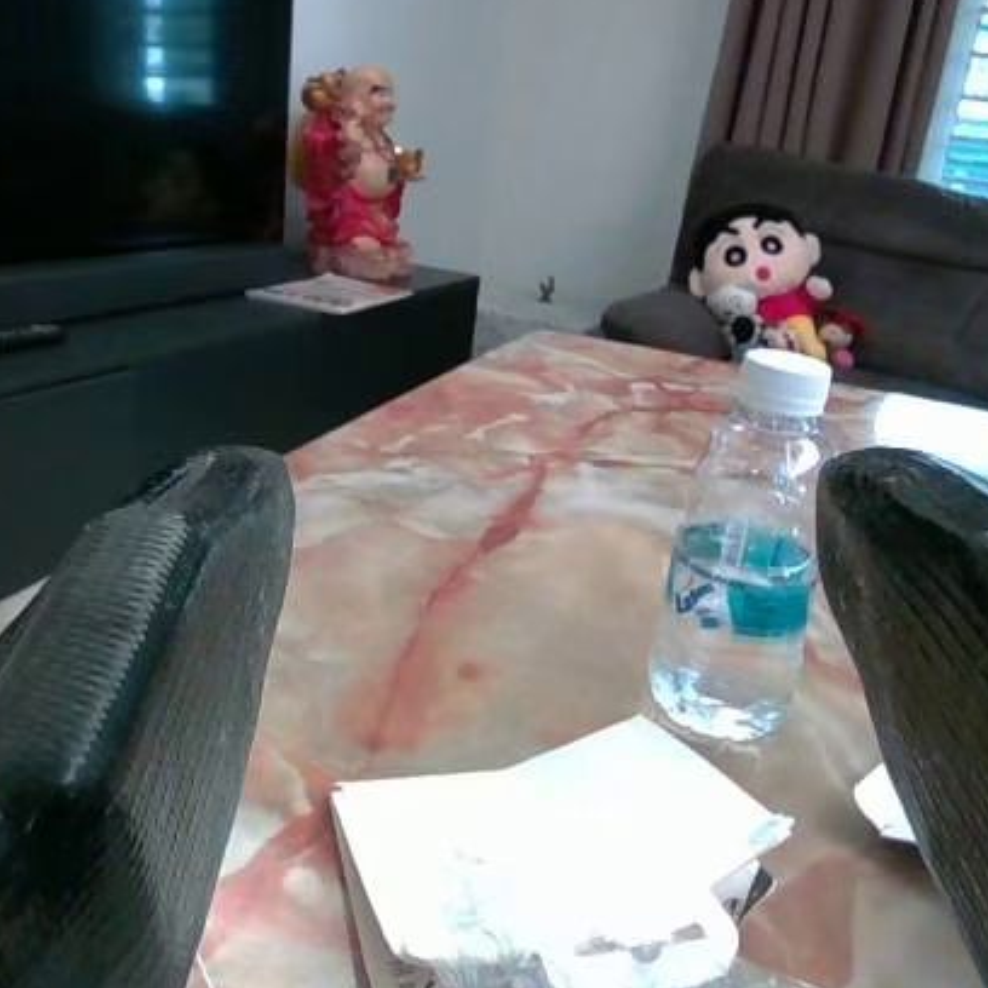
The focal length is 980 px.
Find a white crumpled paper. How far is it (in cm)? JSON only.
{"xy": [550, 860], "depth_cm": 25.5}
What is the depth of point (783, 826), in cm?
24.4
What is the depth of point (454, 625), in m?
0.400
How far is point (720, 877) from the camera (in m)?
0.238
